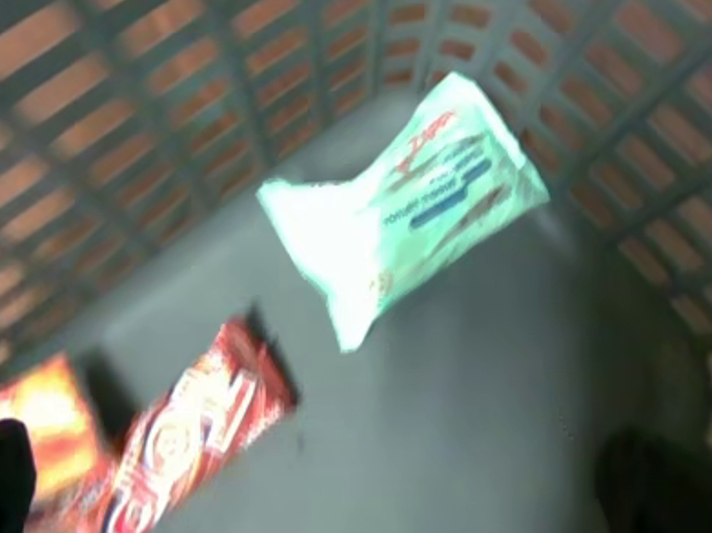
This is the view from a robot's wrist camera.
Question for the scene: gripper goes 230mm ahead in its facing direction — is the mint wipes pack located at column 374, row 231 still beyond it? No.
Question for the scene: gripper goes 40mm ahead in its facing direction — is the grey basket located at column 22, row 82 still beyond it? Yes.
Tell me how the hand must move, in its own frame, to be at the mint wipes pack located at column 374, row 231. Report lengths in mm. right by 28, then down by 40, then forward by 170
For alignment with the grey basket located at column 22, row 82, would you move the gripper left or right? left
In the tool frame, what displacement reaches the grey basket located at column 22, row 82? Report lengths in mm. left by 70, then up by 45, then forward by 75
